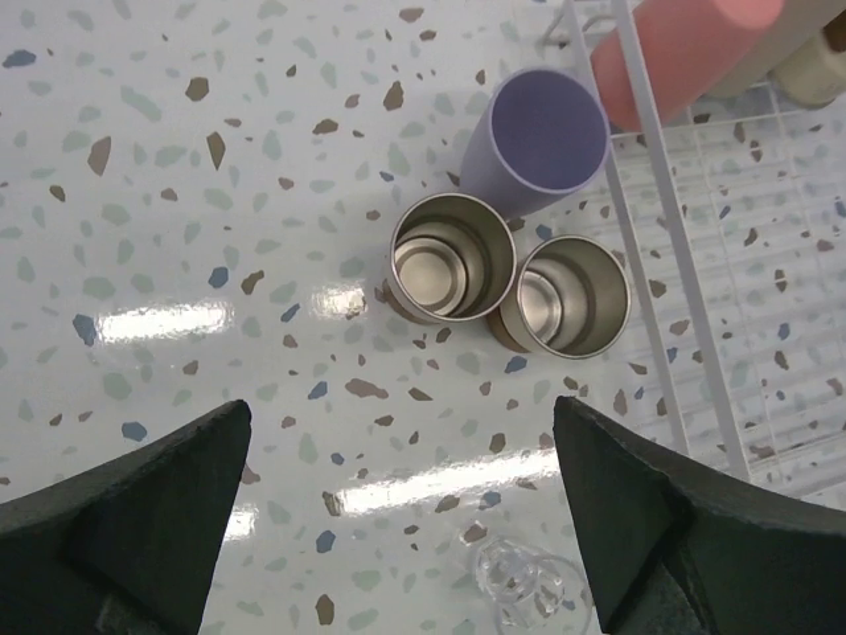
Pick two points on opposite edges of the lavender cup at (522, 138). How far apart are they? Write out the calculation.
True size: about 7.7 cm
Edges: (482, 118), (594, 176)
Apparent size = sqrt((594 - 482)^2 + (176 - 118)^2) = 126 px
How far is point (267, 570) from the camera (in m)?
0.344
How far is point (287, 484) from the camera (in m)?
0.351
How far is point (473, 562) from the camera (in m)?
0.374
